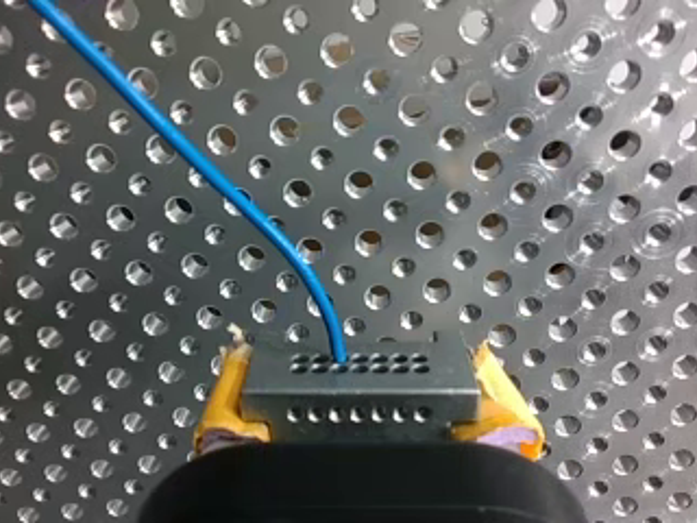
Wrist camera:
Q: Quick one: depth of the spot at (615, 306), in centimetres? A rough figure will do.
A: 22
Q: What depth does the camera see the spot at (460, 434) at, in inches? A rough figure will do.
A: 5
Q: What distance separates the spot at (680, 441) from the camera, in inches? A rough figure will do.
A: 9
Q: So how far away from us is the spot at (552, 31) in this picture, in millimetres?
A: 188
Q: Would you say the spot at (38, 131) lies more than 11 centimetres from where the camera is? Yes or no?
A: Yes.
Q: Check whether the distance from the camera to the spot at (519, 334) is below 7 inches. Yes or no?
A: No.
